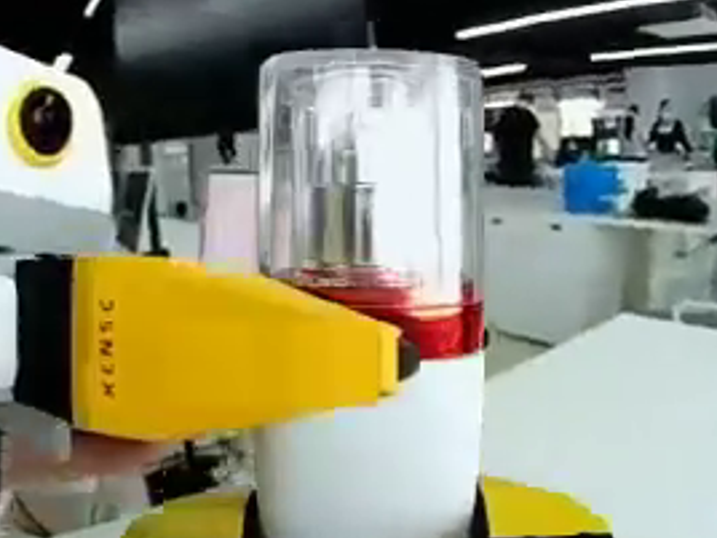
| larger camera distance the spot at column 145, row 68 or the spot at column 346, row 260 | The spot at column 145, row 68. |
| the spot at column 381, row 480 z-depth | 0.08 meters. |
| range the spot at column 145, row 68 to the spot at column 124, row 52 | 0.10 meters. |
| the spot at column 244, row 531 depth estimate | 0.09 meters. |
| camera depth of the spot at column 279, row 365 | 0.07 meters. |
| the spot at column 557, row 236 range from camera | 2.80 meters. |
